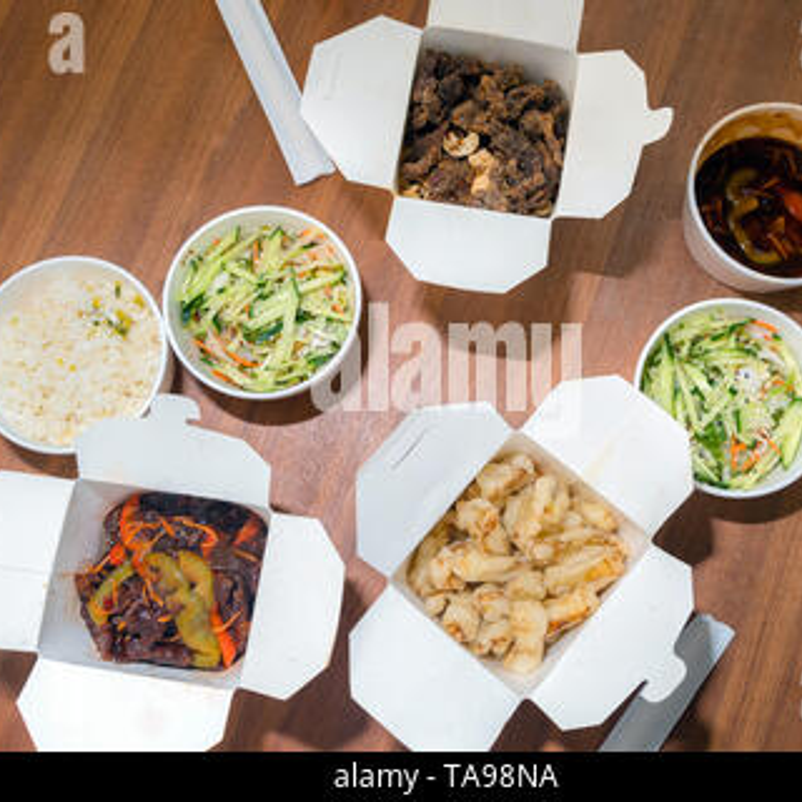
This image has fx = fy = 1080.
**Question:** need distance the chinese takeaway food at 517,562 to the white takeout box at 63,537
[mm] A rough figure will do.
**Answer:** 247 mm

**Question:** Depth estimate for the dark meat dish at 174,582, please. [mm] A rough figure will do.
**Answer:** 601 mm

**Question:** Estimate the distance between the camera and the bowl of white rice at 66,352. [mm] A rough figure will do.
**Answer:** 663 mm

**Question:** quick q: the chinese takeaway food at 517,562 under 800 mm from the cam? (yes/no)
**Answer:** yes

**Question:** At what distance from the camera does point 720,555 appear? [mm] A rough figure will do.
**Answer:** 674 mm

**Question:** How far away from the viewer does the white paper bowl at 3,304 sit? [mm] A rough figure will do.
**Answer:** 650 mm

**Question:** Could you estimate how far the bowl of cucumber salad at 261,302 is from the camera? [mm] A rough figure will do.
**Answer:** 660 mm

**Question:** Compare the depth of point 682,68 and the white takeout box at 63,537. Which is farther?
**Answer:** point 682,68

